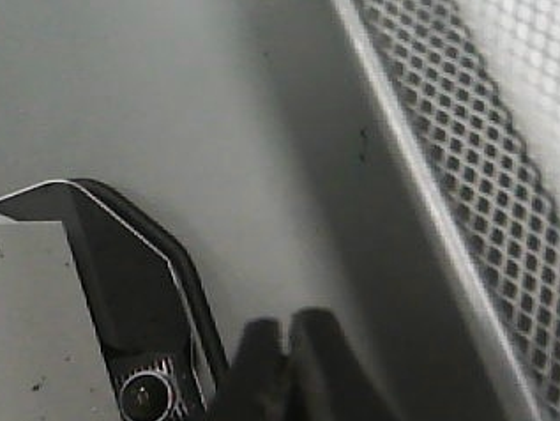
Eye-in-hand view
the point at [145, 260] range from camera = 90.4 centimetres
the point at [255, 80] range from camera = 106.6 centimetres
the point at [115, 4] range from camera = 109.0 centimetres
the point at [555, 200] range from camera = 25.3 centimetres
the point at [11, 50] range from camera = 108.4 centimetres
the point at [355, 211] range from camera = 101.4 centimetres
